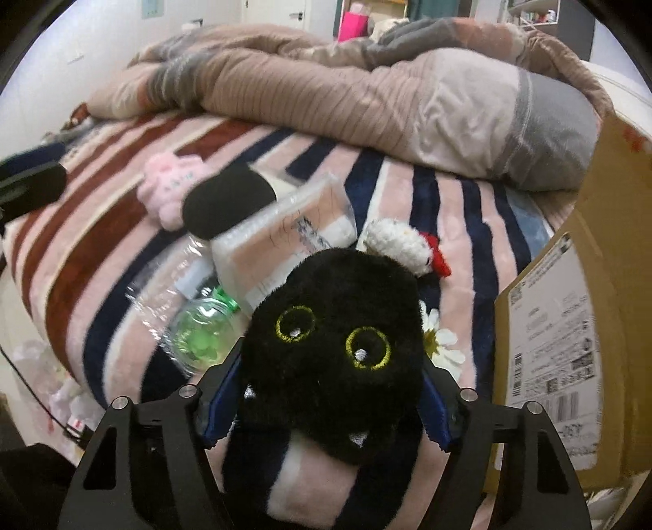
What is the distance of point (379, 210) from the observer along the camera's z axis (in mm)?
229

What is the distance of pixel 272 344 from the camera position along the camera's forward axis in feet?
0.311

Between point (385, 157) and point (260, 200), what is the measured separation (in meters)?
0.220

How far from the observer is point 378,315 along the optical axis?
97mm

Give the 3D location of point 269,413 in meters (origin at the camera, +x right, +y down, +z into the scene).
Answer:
(-0.022, 0.053, 0.087)

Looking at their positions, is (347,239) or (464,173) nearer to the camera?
(347,239)

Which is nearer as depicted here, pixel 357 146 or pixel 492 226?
pixel 492 226

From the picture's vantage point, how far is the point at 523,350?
0.115 metres

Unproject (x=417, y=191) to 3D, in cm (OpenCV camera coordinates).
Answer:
(10.4, -9.8, 25.8)

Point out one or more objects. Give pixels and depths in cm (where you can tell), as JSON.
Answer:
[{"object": "cardboard box", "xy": [602, 285]}, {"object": "black plush cat", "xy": [338, 350], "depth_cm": 8.7}]

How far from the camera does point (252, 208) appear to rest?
0.147 meters

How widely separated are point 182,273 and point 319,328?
0.122 metres

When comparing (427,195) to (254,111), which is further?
(254,111)

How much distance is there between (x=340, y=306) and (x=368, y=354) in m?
0.022

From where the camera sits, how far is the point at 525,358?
4.37 inches

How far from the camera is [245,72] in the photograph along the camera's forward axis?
273 millimetres

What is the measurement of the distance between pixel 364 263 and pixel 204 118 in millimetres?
446

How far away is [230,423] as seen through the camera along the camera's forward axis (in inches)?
3.01
